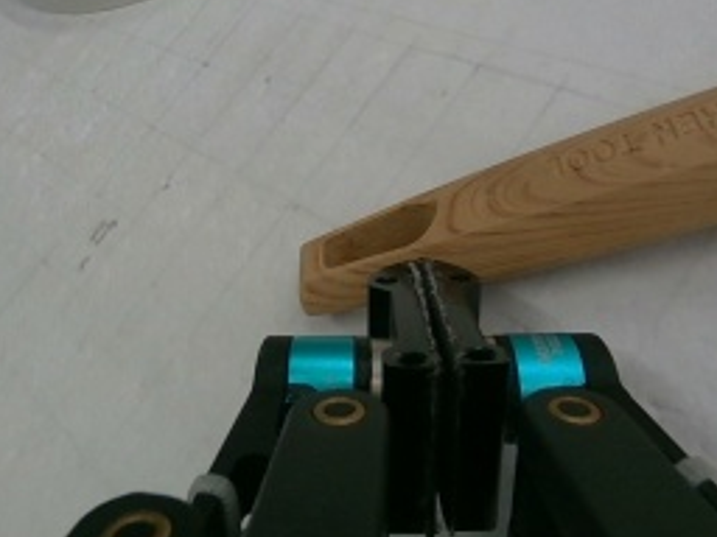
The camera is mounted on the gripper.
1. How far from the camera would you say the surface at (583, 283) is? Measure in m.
0.106 metres
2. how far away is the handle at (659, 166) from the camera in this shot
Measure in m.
0.094 metres
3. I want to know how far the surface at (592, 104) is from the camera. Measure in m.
0.122 metres
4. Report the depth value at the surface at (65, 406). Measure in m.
0.137 metres
